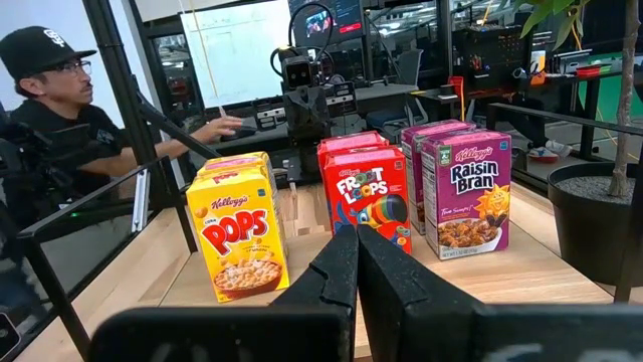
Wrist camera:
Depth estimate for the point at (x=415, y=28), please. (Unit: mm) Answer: About 3574 millimeters
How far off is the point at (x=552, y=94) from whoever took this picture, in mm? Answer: About 3236 millimeters
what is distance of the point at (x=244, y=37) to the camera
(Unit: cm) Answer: About 341.2 centimeters
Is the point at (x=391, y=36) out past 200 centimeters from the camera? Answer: Yep
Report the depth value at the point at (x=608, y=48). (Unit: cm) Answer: About 283.7 centimeters
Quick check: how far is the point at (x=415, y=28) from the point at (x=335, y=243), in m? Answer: About 3.999 meters
